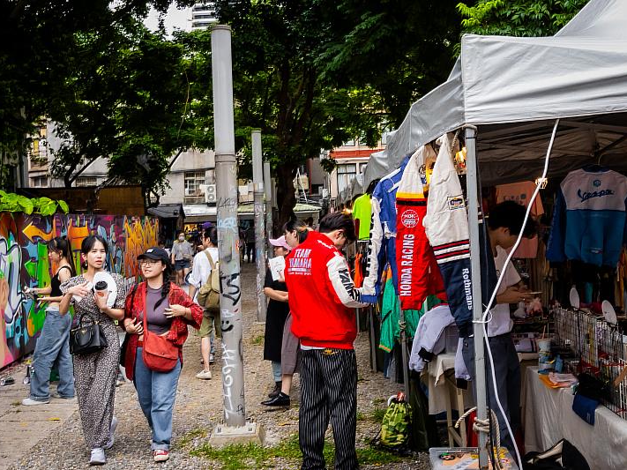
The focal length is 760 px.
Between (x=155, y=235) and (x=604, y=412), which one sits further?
(x=155, y=235)

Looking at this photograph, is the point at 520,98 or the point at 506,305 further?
the point at 506,305

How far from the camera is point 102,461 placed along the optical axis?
21.0 feet

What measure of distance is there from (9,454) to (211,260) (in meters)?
4.10

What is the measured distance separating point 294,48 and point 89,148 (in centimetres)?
1050

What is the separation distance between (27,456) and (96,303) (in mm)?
1736

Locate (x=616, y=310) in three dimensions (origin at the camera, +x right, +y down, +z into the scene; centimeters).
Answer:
(243, 61, 614)

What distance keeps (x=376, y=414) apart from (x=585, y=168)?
10.1 feet

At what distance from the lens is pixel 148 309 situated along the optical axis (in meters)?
6.26

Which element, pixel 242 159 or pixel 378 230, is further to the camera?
pixel 242 159

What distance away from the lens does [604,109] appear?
3.60m

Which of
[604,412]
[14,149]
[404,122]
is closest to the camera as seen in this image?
[604,412]

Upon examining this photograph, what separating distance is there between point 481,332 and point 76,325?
376cm

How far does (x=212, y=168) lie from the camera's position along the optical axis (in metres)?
56.9

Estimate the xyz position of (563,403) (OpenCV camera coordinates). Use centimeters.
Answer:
(160, 108, 491)

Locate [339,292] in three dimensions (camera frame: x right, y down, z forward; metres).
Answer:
(0.18, 0.40, 5.27)

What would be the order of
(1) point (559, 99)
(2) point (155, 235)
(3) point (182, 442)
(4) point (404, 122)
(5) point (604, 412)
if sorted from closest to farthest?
(1) point (559, 99) < (5) point (604, 412) < (4) point (404, 122) < (3) point (182, 442) < (2) point (155, 235)

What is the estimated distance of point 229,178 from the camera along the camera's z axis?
702 cm

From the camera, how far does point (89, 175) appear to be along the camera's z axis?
50007 mm

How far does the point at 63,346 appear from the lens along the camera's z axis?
29.3ft

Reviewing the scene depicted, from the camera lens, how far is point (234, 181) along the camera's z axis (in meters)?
6.99

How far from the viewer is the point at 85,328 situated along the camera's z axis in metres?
6.27

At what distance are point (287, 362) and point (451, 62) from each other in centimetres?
1097
